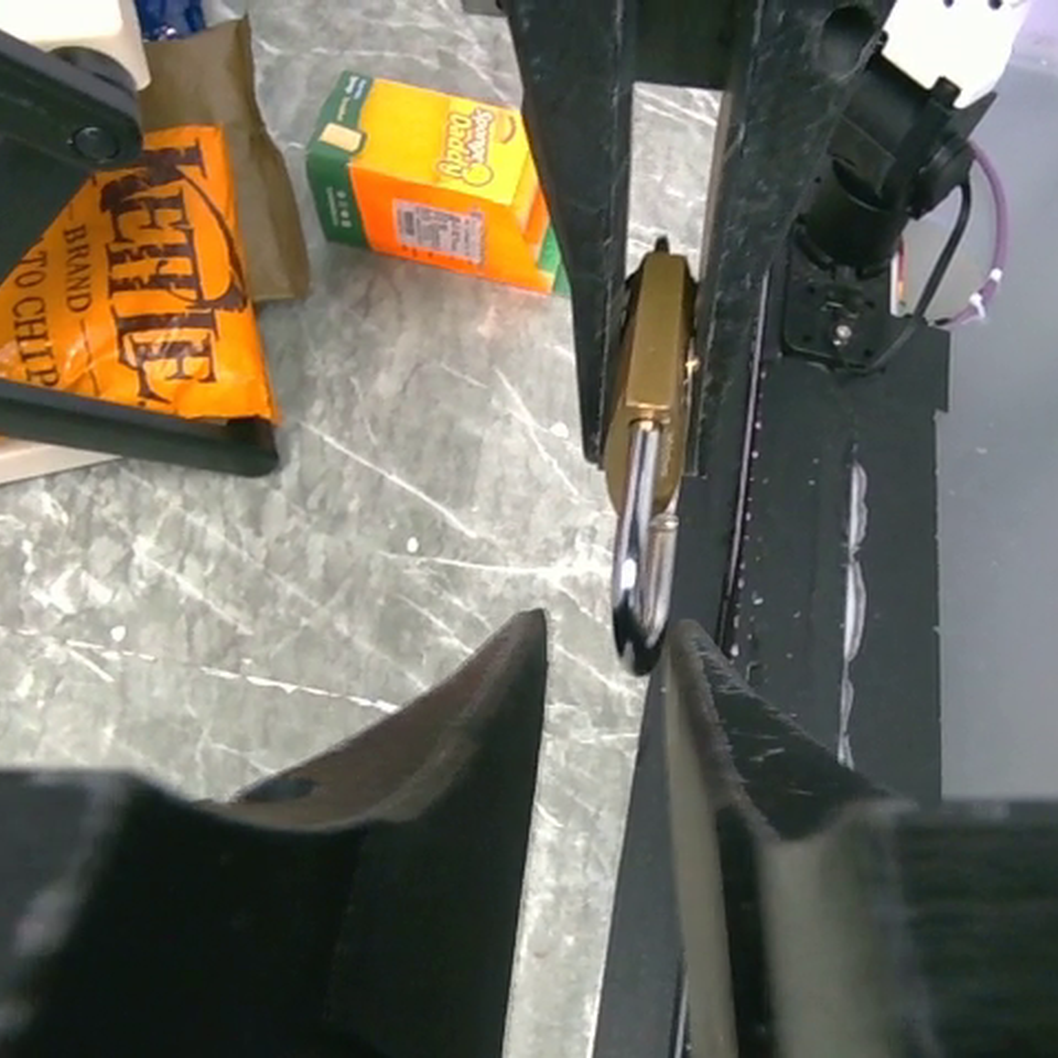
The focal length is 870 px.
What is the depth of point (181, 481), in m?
0.44
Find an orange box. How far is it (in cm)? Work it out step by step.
Pixel: (419, 175)
Opposite edges: (428, 260), (466, 99)
Span in pixels = sqrt((466 - 428)^2 + (260 - 99)^2) = 165 px
Actual span: about 9.3 cm
Depth = focal length * actual span / span in pixels = 870 * 9.3 / 165 = 49.0 cm
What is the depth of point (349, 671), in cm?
41.8
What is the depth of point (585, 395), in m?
0.16
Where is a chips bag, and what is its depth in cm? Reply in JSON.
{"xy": [126, 309], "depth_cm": 39.7}
